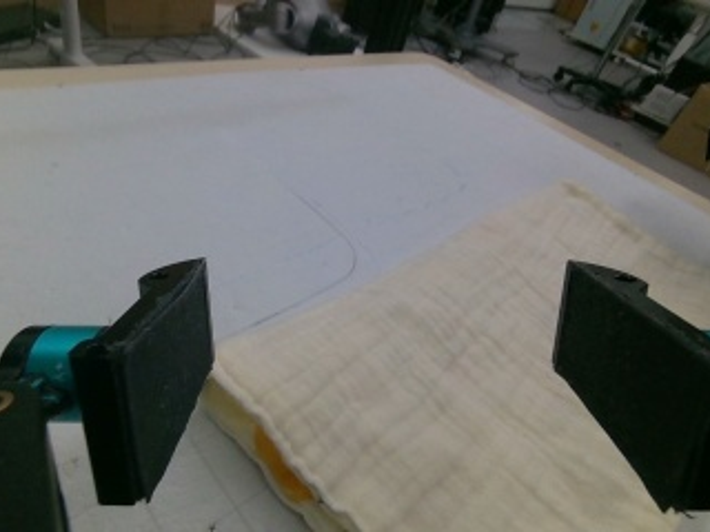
### Where along the depth axis is the cloth at [487, 389], counting from the camera, in cm? Format: JSON
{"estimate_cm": 19.9}

### In this picture, how far from the camera is point [373, 105], in cm? Format: JSON
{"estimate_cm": 40.7}

### So how much further back is point [626, 123] than point [14, 242], then, in cm? Format: JSON
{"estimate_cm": 280.7}

### Need to know the nearer one: point [546, 49] or point [52, 382]. Format: JSON
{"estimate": "point [52, 382]"}

### Q: distance between point [52, 382] and the cloth at [487, 389], in cm? Format: JSON
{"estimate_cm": 16.6}

### Is it more than 200 centimetres from the camera to point [680, 21]? Format: JSON
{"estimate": true}

### If you measured straight from point [269, 187] to point [14, 242] with a ruler, what would you get, in cm? Format: JSON
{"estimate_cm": 12.7}

